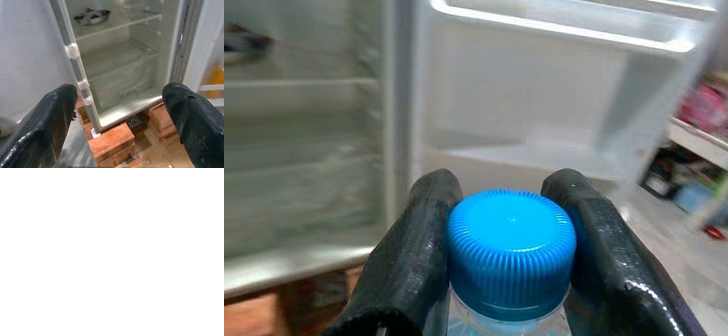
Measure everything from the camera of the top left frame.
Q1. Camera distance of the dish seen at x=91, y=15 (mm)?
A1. approximately 565 mm

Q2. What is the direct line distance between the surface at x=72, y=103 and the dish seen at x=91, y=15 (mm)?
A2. approximately 556 mm

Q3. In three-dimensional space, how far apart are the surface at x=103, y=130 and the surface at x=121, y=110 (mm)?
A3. approximately 135 mm

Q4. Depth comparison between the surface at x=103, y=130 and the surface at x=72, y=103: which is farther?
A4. the surface at x=103, y=130

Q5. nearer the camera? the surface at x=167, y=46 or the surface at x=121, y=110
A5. the surface at x=167, y=46

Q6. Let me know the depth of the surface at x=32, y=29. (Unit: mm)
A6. approximately 703 mm

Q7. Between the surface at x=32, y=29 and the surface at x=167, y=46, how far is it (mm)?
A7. approximately 656 mm

